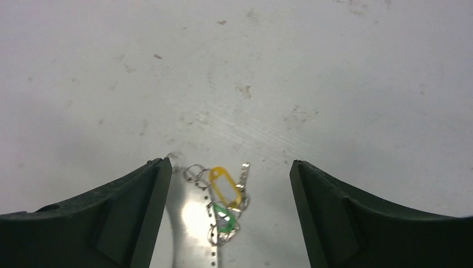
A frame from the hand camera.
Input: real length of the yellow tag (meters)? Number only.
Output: 0.05
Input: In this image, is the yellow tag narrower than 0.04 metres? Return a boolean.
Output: true
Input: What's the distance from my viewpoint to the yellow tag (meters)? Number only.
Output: 0.27
